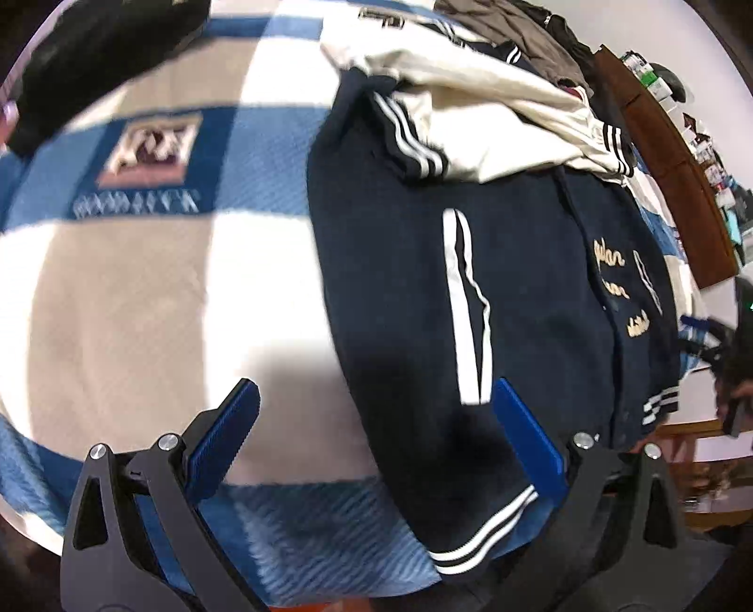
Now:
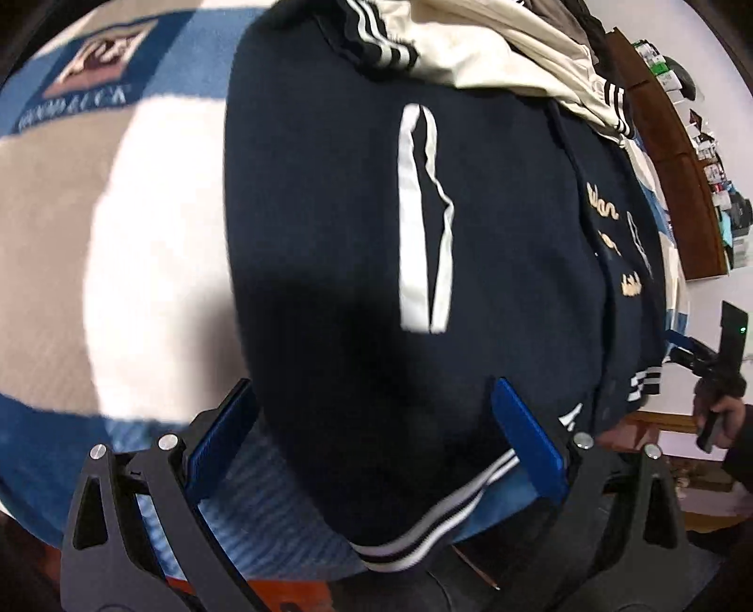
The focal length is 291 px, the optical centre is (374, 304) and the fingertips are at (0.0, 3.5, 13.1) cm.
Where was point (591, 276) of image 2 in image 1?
[601, 329]
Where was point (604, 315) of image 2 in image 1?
[613, 360]
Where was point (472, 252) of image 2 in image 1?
[505, 339]
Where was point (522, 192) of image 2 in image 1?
[538, 275]
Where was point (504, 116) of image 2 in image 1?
[520, 198]
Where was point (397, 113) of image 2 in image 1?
[438, 222]
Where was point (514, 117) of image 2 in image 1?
[528, 196]
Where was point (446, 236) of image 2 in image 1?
[486, 331]
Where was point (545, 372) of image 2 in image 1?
[563, 418]
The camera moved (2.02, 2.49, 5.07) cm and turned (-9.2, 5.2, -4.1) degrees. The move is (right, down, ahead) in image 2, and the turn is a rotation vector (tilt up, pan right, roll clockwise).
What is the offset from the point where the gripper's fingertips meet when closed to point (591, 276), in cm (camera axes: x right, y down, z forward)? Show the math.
In image 1: (601, 329)
Lens distortion: too large to triangulate
Depth by eye ≈ 17.7 cm
Right of the camera ≈ 16.7 cm
Down from the camera ≈ -2.1 cm
From the fingertips = (right, down, depth) − fingertips = (16.7, -2.1, 17.7) − (0.0, 3.5, 13.1) = (16.7, -5.6, 4.6) cm
Between the fingers? no
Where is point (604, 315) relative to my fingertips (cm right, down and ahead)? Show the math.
In image 1: (613, 360)
Lens distortion: too large to triangulate
Depth by eye ≈ 18.4 cm
Right of the camera ≈ 19.0 cm
Down from the camera ≈ 1.0 cm
From the fingertips = (right, down, depth) − fingertips = (19.0, 1.0, 18.4) − (0.0, 3.5, 13.1) = (19.0, -2.5, 5.3) cm
Between the fingers? no
